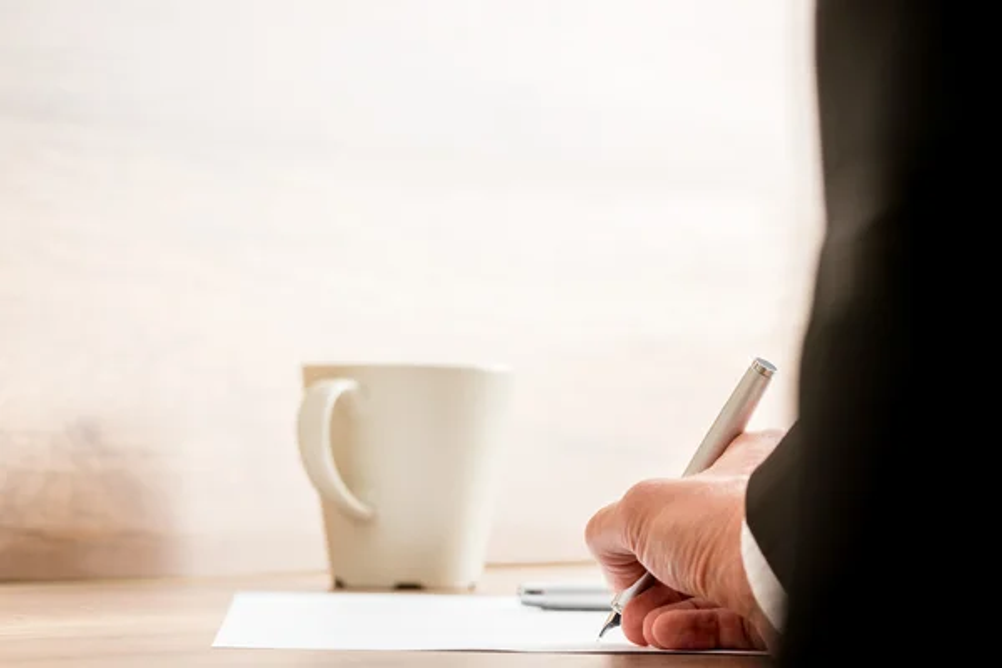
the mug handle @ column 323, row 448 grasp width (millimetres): 14
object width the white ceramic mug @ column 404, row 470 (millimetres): 99
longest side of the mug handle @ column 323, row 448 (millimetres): 59
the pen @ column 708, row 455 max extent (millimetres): 124
